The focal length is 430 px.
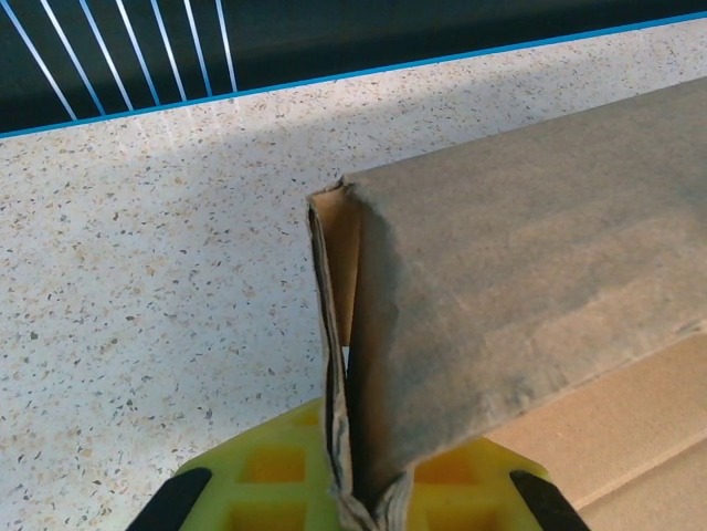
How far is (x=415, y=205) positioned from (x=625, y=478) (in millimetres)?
196

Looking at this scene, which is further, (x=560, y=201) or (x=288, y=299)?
(x=288, y=299)

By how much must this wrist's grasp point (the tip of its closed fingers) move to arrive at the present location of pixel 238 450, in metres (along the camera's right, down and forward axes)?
(-0.020, -0.005, -0.025)

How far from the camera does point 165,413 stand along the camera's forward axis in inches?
7.76

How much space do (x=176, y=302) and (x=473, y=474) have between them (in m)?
0.196

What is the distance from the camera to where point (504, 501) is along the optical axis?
0.180 feet

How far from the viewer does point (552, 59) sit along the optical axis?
1.150ft

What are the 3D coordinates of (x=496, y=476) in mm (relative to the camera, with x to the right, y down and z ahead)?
(20, 30, 60)

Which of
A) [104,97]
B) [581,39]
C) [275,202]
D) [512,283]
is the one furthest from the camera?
[581,39]

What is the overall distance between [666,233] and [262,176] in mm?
234

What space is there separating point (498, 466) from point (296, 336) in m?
0.165

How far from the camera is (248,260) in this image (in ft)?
0.783

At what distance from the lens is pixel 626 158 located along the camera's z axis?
0.261ft

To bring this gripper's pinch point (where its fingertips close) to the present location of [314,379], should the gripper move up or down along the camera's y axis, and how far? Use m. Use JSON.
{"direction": "down", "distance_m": 0.022}

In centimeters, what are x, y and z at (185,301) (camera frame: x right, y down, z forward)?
(-8.8, 1.9, 22.4)

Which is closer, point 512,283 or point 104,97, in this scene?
point 512,283

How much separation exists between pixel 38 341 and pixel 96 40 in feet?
0.589

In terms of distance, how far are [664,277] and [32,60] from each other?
12.94 inches

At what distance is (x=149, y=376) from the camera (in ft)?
0.670

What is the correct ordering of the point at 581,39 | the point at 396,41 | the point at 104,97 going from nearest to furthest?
1. the point at 104,97
2. the point at 396,41
3. the point at 581,39

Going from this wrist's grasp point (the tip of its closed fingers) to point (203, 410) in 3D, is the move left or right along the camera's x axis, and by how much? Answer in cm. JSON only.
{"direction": "left", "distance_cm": 7.1}

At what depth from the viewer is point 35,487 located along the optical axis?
0.179m

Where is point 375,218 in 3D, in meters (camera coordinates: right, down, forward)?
(0.004, -0.008, 0.071)

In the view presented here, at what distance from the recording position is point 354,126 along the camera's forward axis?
295 mm

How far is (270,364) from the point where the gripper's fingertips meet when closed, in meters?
0.127

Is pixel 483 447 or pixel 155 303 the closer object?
pixel 483 447

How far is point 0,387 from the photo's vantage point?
0.196 m
